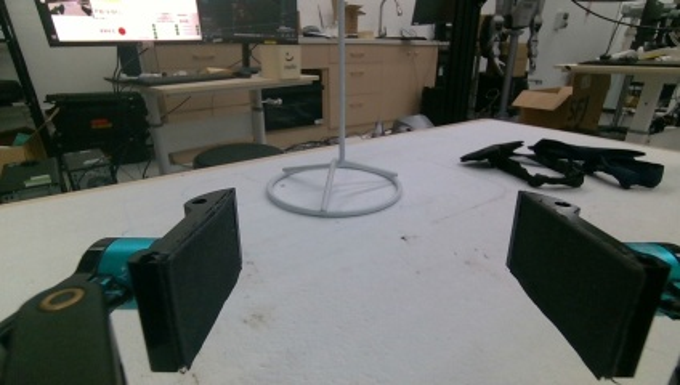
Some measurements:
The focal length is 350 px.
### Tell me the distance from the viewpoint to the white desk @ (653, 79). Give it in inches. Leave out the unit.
61.0

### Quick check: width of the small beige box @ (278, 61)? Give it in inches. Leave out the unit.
7.0

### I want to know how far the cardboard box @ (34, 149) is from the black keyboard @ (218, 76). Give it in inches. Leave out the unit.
53.1

